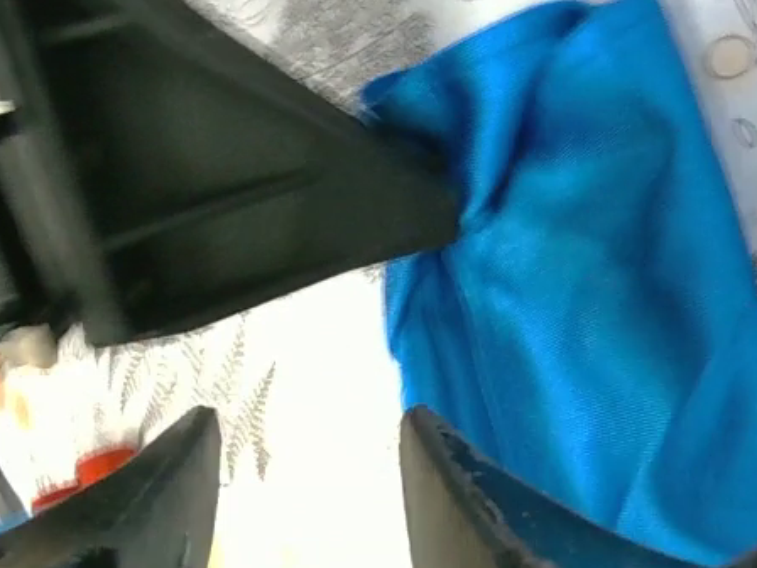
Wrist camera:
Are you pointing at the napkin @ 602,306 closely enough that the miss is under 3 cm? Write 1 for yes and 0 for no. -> 0
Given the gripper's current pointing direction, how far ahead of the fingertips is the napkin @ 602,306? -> 18 mm
